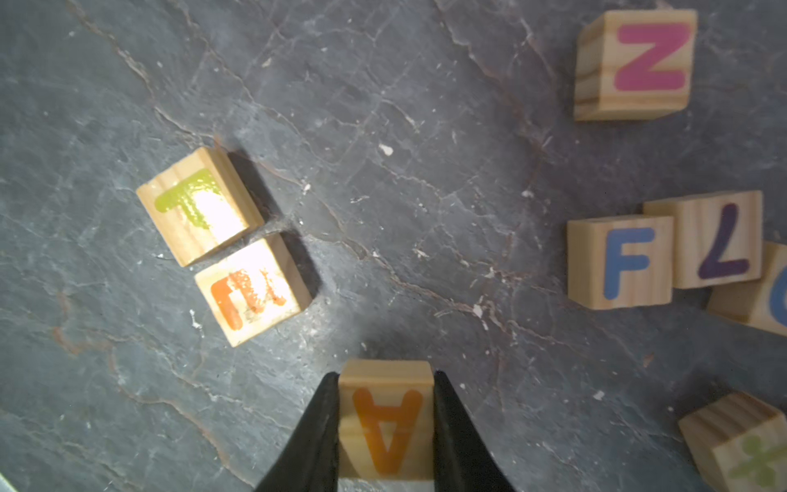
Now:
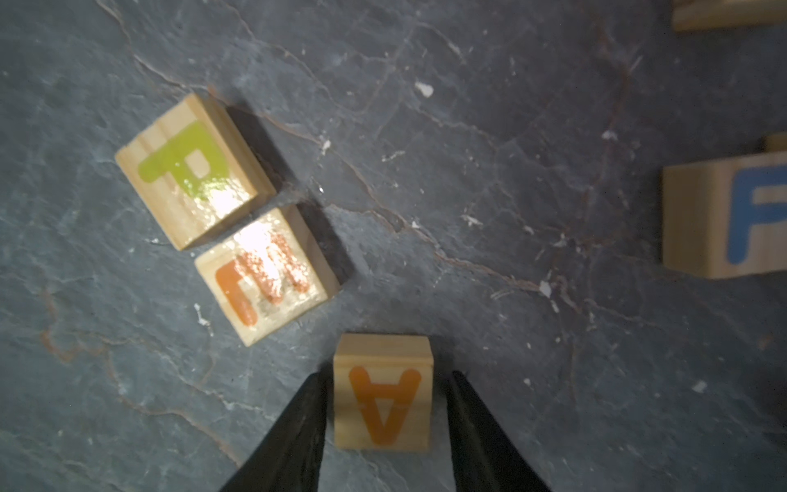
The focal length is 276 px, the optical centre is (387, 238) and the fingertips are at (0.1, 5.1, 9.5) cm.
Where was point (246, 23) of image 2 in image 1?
[248, 90]
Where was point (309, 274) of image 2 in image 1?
[287, 291]
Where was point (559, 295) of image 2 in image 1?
[488, 316]
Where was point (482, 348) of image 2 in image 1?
[427, 356]
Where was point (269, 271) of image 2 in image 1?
[255, 287]
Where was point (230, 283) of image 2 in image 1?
[222, 295]
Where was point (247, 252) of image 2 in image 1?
[238, 271]
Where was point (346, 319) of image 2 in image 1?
[317, 328]
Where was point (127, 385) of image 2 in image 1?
[126, 376]
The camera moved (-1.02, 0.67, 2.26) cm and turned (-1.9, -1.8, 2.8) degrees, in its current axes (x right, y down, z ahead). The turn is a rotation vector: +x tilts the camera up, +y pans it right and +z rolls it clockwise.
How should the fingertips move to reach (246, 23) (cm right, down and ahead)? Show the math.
In image 1: (248, 90)
Lens distortion: small
Corrected for the turn = (248, 90) rotated by (1.9, 1.8, -2.8) degrees = (249, 87)
Parallax in y = 87 − 23 = 64 px
Pixels from centre = 87 − 238 = -151 px
Depth = (focal length × move down − pixels from centre × move ahead) / parallax = (276 × 0.67 − (-151) × 2.26) / 64 = (184.92 − (-341.26)) / 64 = 526.18 / 64 = 8.2 cm
Right of the camera ≈ -4.2 cm
Down from the camera ≈ -6.0 cm
From the fingertips = (right, down, depth) − fingertips = (-4.2, -6.0, 8.2) − (0.1, 5.1, 9.5) = (-4.3, -11.1, -1.3) cm
Would the fingertips close on that exact spot? no
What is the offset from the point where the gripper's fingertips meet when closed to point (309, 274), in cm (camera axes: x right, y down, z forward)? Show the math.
In image 1: (287, 291)
Lens distortion: small, but non-square pixels can throw off triangulation
Depth ≈ 7.9 cm
Right of the camera = (x − centre x) × depth / focal length = (309 − 387) × 7.9 / 276 = -2.2 cm
Down from the camera = (y − centre y) × depth / focal length = (274 − 238) × 7.9 / 276 = 1.0 cm
From the fingertips = (right, down, depth) − fingertips = (-2.2, 1.0, 7.9) − (0.1, 5.1, 9.5) = (-2.3, -4.1, -1.6) cm
Would the fingertips close on that exact spot? no
